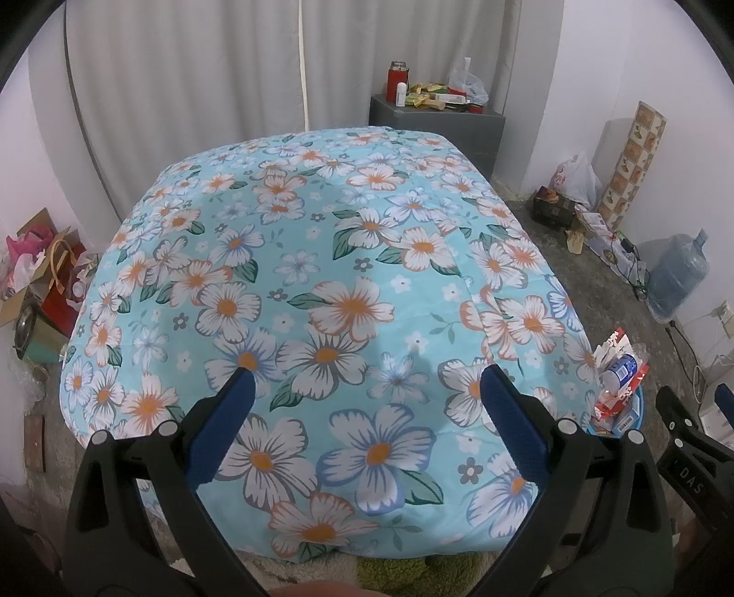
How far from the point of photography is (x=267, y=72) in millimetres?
791

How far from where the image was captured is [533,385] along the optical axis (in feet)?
0.640

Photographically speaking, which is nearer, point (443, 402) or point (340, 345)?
point (443, 402)

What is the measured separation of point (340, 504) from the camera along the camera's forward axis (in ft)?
0.433

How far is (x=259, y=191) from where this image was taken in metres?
0.350

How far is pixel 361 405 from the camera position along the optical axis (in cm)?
18.3

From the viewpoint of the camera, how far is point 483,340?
218 millimetres

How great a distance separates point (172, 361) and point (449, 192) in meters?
0.388

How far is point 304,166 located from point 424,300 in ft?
0.952

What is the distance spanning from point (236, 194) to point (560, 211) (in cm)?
126.7

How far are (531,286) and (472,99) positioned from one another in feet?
3.903

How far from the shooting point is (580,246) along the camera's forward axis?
100.8 centimetres

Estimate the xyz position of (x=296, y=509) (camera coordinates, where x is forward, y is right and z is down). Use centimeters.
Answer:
(13.0, -4.3, 13.1)

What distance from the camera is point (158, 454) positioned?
47 millimetres

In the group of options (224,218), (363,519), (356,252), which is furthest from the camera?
(224,218)

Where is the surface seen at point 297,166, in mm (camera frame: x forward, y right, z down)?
(393, -108, -195)

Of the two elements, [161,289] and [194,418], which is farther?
[161,289]

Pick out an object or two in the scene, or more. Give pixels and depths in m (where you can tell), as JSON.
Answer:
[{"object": "flowered bedspread", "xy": [321, 275], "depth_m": 0.256}, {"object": "bottle", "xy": [621, 369]}, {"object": "bin", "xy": [635, 413]}]
